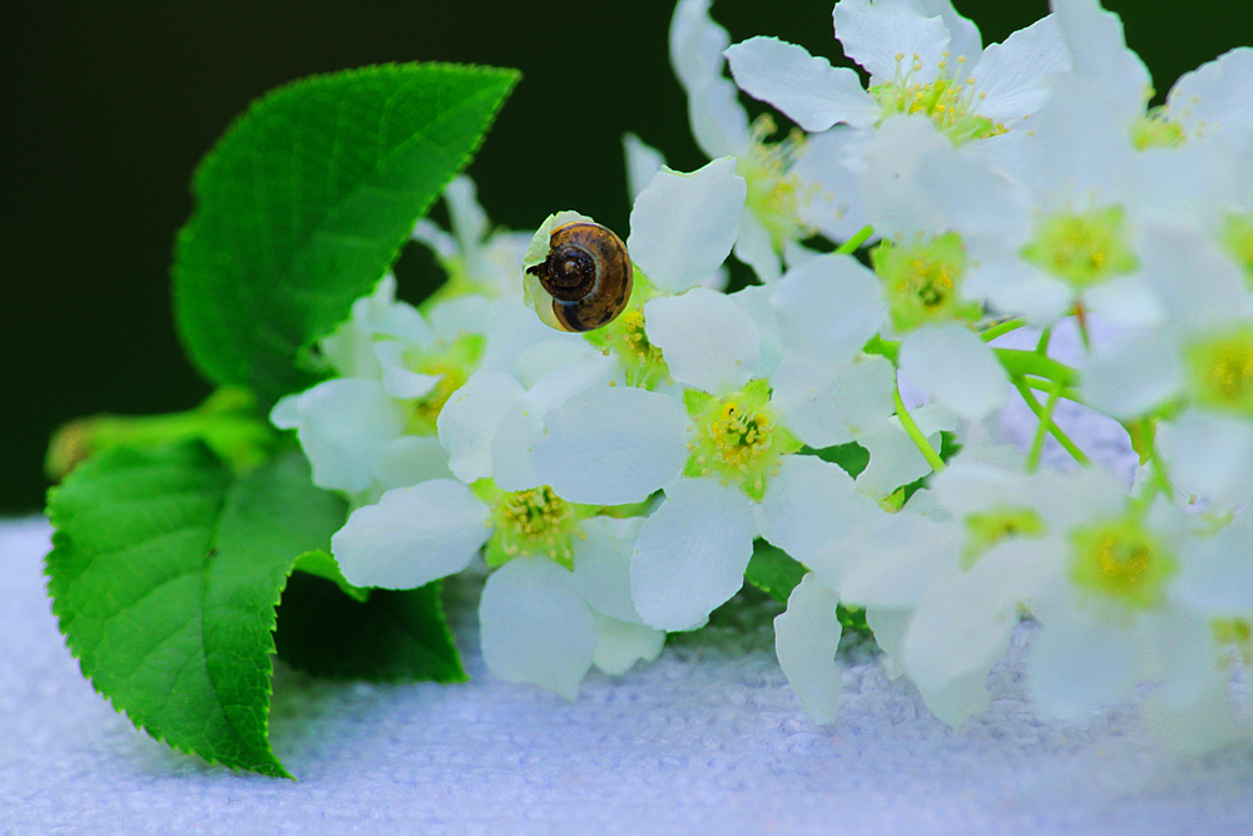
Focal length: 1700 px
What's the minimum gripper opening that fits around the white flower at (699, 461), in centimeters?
1.5 cm.
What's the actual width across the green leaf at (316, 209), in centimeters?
1.2 cm.
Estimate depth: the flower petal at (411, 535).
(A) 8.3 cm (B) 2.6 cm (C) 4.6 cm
A
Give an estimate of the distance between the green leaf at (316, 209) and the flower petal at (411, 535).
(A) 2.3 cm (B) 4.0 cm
A
